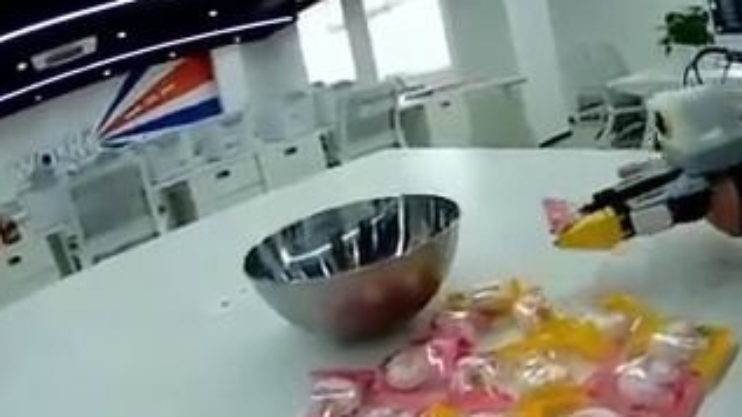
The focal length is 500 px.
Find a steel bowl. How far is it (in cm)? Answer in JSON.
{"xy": [354, 284], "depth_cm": 35.5}
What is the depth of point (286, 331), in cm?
47.5
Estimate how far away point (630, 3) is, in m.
4.470
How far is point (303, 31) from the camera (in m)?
5.882
